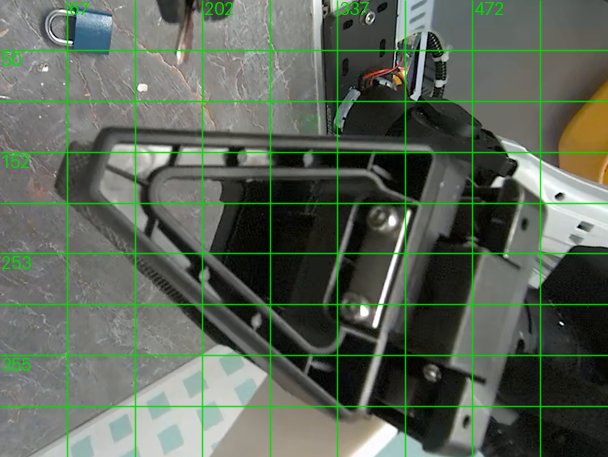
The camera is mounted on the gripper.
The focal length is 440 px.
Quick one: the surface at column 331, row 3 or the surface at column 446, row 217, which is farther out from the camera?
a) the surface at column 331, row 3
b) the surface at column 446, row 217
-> a
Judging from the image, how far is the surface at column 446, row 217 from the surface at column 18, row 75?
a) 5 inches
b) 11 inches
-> b
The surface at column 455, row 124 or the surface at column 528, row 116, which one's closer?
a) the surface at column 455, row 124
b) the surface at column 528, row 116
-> a
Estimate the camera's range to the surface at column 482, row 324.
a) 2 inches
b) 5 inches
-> b
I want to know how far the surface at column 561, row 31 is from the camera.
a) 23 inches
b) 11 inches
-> a
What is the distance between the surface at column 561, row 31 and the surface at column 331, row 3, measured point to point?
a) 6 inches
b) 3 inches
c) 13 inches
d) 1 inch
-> c
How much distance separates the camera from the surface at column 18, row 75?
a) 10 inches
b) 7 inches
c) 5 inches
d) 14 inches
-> a
